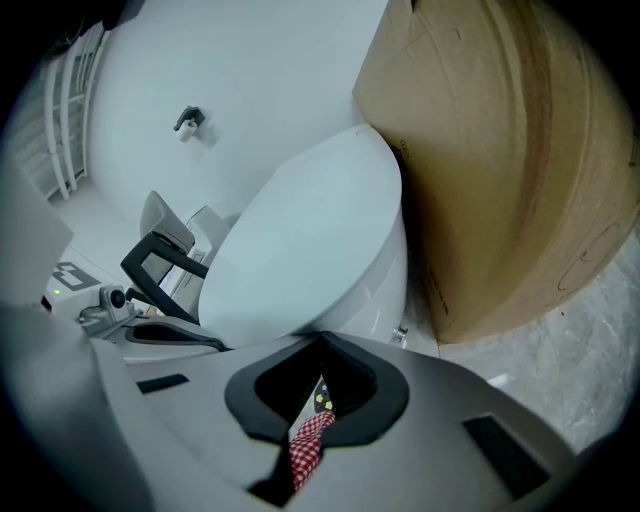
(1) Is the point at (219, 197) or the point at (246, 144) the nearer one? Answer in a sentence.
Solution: The point at (246, 144) is closer.
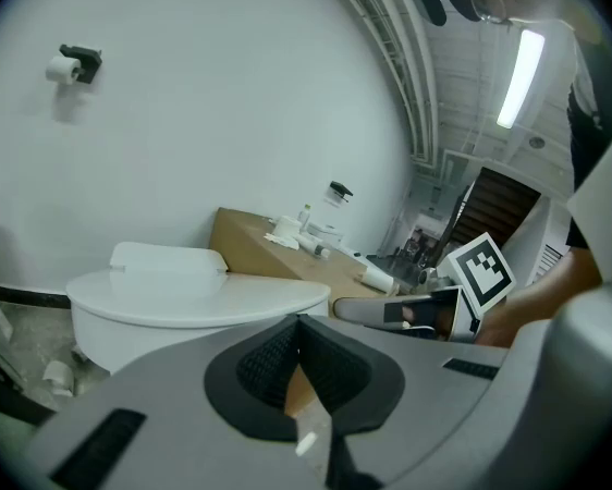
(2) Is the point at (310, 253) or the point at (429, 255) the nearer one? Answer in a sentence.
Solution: The point at (310, 253) is closer.
